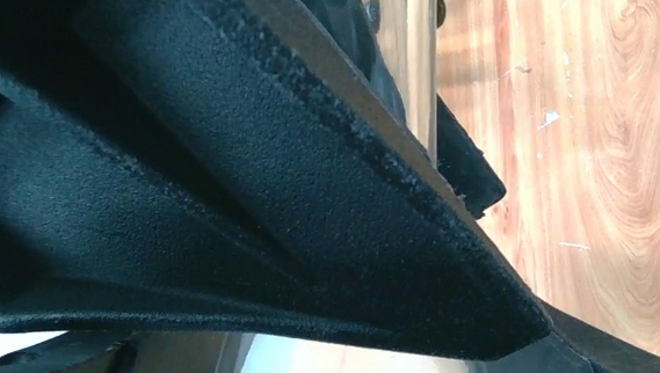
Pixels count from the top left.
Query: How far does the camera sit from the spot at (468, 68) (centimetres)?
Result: 42.7 cm
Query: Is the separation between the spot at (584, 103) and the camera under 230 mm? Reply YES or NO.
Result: NO
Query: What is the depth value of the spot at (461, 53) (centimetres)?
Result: 43.4 cm
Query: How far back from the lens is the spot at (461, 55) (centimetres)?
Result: 43.4 cm
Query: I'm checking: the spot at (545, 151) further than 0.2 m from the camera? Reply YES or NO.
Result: YES
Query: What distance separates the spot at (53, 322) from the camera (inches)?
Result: 2.8 in
